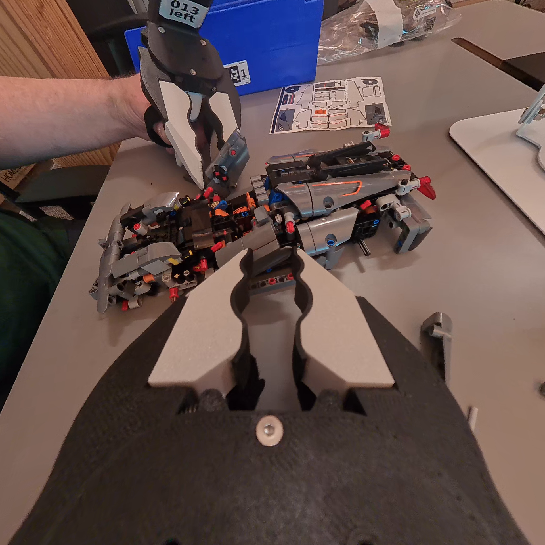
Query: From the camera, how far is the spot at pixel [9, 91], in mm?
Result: 256 mm
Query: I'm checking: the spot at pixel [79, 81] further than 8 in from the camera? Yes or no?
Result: Yes
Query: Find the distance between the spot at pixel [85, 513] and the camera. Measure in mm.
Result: 39 mm
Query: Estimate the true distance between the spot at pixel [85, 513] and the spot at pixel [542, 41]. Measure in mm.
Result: 685 mm
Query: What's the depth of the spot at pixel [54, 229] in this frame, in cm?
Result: 33.3 cm
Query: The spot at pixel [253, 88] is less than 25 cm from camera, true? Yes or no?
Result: No
